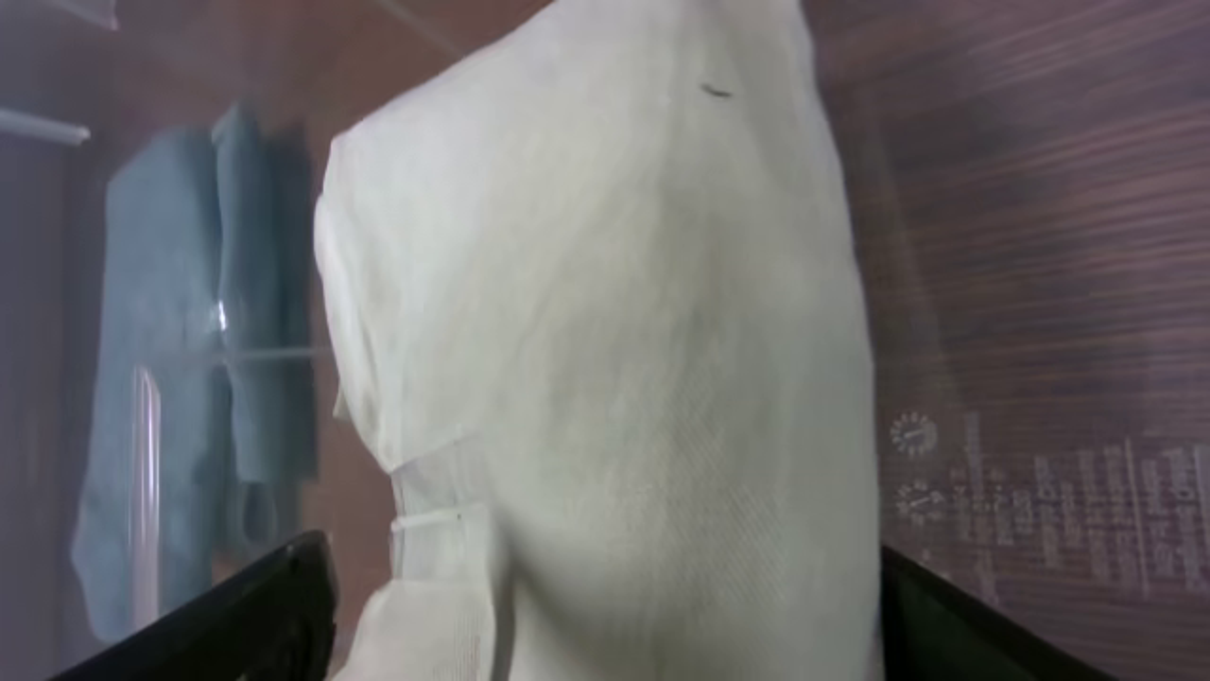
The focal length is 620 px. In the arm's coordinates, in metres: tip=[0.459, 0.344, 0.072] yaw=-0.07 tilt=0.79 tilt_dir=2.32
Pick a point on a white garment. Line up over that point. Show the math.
White garment: pixel (587, 243)
Going straight down, the gripper lands at: (598, 563)
Error right in the image ≈ 0.000 m
Error up in the image ≈ 0.050 m
Image right, in the arm's axes = (cos(yaw), sin(yaw)) = (cos(-0.07), sin(-0.07)) = (0.998, -0.070)
Image up, in the arm's axes = (-sin(yaw), cos(yaw)) = (0.070, 0.998)
Move = error right * image right + error up * image up = 0.000 * (0.998, -0.070) + 0.050 * (0.070, 0.998) = (0.004, 0.050) m
Target = tip + move = (0.459, 0.344) + (0.004, 0.050) = (0.463, 0.394) m
Length of the move = sqrt(0.004^2 + 0.050^2) = 0.050 m
Lined up to begin with (within 0.02 m)? 0.050 >= 0.02, so no
